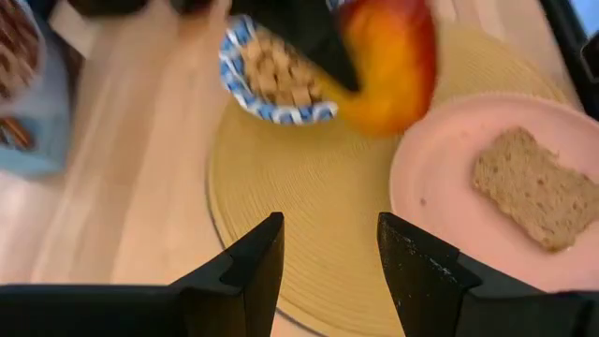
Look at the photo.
(1) What distance lies between the bowl at 271,80 and the tips of the gripper?
Solution: 26.1 centimeters
